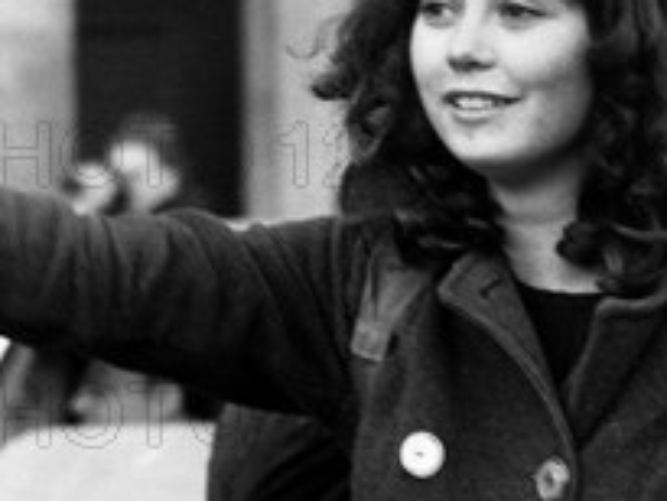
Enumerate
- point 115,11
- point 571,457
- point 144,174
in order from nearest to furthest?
1. point 571,457
2. point 144,174
3. point 115,11

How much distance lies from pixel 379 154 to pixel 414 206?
0.25ft

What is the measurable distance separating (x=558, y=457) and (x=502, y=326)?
13 cm

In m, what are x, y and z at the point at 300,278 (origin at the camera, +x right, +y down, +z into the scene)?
(-0.03, 0.03, 3.65)

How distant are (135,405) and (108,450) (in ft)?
0.83

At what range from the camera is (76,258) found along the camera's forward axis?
3.47 metres

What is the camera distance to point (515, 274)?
11.6 feet

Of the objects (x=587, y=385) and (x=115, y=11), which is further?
(x=115, y=11)

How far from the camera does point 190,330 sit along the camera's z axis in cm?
358

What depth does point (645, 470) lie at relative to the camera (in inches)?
132

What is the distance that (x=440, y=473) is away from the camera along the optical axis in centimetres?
339

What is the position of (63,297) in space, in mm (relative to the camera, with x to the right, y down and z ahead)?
(-235, 41, 3457)

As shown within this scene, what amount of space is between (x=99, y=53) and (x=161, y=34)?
276 mm

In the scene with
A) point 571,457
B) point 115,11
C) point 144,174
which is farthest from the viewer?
point 115,11

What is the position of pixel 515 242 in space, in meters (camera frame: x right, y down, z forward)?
(0.16, -0.01, 3.54)

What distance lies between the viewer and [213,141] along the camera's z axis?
54.1 ft

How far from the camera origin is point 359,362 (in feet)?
11.6

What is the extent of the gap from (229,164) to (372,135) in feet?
42.2

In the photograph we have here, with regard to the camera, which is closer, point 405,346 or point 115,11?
point 405,346

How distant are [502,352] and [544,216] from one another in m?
0.16

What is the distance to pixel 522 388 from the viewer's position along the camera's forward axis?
342 cm

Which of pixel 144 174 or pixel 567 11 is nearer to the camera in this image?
pixel 567 11

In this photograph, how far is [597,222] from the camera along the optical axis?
3.47 meters
